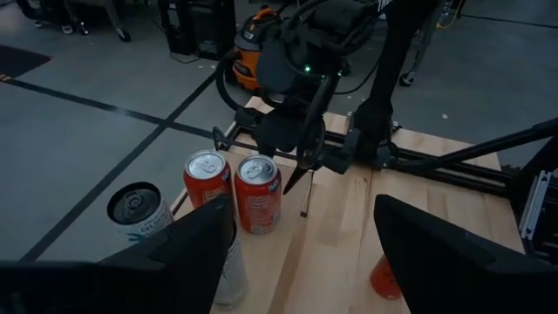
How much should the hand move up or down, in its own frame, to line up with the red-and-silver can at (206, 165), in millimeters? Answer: 79 down
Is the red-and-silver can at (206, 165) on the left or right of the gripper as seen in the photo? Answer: left
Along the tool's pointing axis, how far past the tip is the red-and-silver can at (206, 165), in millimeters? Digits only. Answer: 251
